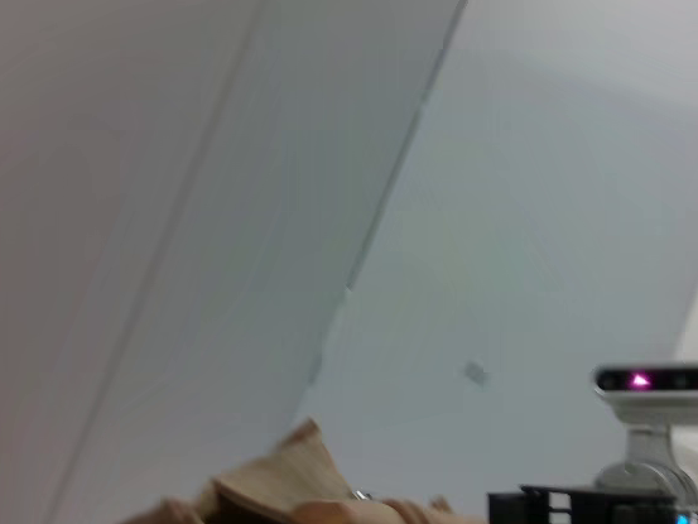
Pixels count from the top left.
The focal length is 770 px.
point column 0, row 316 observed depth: 51.7 centimetres.
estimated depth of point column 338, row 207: 92.2 centimetres.
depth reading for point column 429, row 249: 95.0 centimetres.
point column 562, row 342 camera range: 87.8 centimetres.
